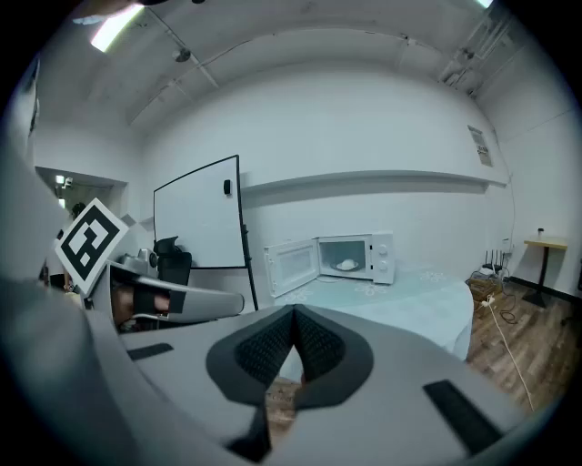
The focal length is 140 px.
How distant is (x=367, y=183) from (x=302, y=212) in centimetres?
65.8

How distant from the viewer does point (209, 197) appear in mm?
1056

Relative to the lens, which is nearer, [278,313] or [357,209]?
[278,313]

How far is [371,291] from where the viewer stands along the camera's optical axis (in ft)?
1.826

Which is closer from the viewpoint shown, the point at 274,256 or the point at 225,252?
the point at 274,256

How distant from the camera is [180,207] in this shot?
3.713ft

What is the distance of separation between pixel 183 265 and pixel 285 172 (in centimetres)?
119.3

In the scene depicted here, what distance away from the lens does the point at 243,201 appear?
51.64 inches

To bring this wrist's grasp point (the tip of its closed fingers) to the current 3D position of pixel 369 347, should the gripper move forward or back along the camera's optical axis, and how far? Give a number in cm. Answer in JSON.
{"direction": "back", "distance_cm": 5.9}

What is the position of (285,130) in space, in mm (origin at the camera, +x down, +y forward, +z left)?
(-926, 1070, 63)

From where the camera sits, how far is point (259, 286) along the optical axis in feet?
4.325

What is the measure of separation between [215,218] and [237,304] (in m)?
1.109

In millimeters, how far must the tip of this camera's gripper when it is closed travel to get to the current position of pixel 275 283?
562

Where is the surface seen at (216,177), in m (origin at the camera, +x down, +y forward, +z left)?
(-0.471, 1.038, 0.639)

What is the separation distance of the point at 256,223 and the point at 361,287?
3.383 feet

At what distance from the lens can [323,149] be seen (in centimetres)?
102.0

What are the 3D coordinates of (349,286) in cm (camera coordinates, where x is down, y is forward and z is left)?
(27.5, 65.8, -29.9)

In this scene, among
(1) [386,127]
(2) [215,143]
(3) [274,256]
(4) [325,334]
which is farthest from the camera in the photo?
(2) [215,143]

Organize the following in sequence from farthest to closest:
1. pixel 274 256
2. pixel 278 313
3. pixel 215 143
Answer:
1. pixel 215 143
2. pixel 274 256
3. pixel 278 313

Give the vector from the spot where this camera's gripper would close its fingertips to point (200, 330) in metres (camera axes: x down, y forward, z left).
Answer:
(0.001, -0.048, 0.044)

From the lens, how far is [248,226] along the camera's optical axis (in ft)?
4.313

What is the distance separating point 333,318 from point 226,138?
1655 mm

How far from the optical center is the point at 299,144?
3.448 feet

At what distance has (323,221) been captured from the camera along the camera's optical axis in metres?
1.191

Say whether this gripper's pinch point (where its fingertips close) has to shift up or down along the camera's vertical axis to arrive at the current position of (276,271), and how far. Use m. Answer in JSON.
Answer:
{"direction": "down", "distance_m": 0.131}

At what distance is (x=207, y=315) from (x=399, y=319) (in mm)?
534

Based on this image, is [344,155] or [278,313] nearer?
[278,313]
